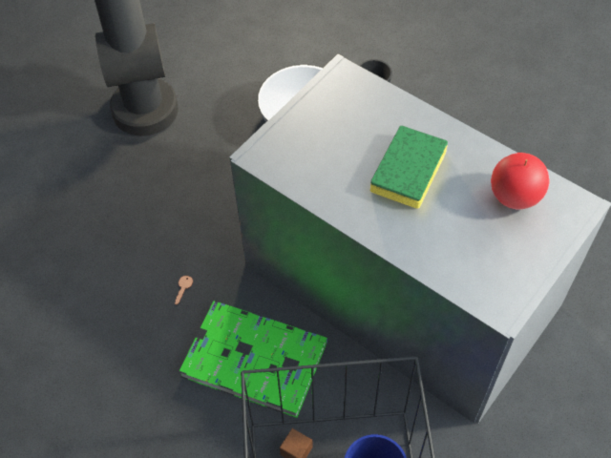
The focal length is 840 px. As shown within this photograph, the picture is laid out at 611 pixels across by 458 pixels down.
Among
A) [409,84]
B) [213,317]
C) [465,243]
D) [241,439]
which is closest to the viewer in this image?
[465,243]

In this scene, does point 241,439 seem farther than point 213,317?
No

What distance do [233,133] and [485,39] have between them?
56.4 cm

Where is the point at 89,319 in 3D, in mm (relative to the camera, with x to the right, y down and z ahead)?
(-359, 150, 1398)

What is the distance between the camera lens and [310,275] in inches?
51.16

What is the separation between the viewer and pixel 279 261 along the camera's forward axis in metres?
1.343

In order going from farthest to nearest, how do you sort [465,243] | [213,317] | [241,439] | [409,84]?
[409,84]
[213,317]
[241,439]
[465,243]

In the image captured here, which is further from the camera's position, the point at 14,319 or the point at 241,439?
the point at 14,319

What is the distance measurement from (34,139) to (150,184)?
25.7 cm

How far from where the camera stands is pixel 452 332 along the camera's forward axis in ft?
3.704

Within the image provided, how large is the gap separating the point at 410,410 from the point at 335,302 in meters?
0.201

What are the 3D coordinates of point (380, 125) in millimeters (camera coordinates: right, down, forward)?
(110, -152, 1235)

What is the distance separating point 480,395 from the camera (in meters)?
1.205

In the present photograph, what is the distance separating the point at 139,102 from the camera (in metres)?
1.570

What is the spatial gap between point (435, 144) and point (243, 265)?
433 mm

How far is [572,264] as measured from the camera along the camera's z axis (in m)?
1.157

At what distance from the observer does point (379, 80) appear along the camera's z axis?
4.211 feet

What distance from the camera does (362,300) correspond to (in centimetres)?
124.1

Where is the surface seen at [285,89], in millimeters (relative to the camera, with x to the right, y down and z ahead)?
(-38, -270, 1628)

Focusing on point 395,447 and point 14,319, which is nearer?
point 395,447

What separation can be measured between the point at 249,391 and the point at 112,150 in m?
0.570

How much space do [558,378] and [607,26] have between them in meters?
0.817

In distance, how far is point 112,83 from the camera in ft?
4.932
